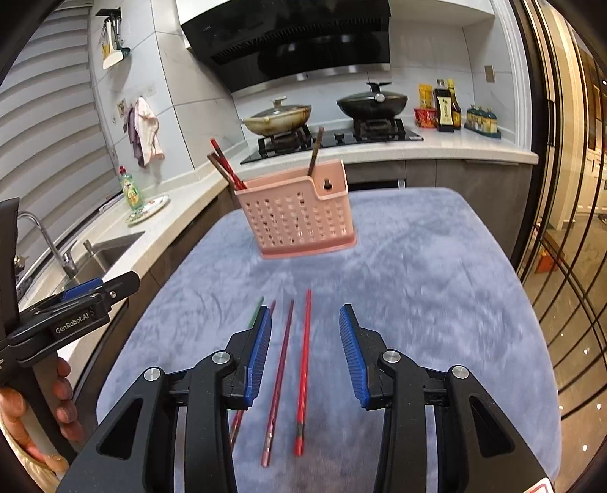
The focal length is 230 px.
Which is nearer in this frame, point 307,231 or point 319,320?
point 319,320

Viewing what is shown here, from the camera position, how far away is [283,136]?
40.03 inches

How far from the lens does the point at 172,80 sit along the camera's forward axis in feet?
2.14

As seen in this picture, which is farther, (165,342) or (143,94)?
(143,94)

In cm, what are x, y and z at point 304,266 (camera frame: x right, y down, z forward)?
(-0.2, 2.1, 41.1)

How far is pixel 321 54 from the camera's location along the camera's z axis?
0.85 metres

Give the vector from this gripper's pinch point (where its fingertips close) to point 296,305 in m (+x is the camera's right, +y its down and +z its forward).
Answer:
(-0.015, 0.038, 0.215)

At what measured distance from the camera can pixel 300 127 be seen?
97.8 centimetres

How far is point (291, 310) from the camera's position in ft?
1.11

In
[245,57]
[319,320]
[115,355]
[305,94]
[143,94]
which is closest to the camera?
[319,320]

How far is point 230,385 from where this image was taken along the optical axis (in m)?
0.07

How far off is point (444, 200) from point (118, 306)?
0.78 metres

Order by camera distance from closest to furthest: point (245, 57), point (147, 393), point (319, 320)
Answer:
point (147, 393)
point (319, 320)
point (245, 57)

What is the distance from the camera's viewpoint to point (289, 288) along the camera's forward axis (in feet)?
1.24

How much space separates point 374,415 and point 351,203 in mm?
471

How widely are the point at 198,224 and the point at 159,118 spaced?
54.5 cm

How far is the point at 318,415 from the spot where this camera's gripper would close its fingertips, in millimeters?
155

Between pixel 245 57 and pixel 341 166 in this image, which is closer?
pixel 341 166

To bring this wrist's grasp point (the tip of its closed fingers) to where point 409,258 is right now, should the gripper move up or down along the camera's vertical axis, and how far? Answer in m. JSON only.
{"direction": "up", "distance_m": 0.030}

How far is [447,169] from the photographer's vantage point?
2.337 ft

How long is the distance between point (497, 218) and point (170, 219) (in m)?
1.27

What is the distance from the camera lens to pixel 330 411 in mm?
208

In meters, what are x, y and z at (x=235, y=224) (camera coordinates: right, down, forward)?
(-0.190, -0.084, 0.623)

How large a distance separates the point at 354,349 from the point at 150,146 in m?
1.08

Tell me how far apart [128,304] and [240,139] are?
116.7cm

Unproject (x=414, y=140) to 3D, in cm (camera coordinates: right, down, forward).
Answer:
(42.1, -44.0, 75.7)

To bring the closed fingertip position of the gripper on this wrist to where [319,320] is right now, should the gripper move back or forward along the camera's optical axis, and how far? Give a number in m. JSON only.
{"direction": "forward", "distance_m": 0.182}
